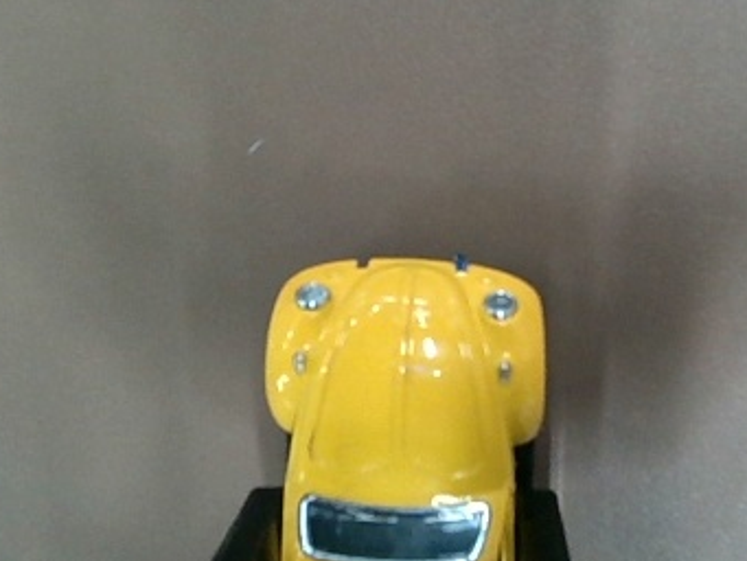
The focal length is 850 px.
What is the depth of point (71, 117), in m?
0.163
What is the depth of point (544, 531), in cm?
13.9
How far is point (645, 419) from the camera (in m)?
0.156
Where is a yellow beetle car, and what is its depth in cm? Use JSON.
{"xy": [406, 362], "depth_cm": 13.0}
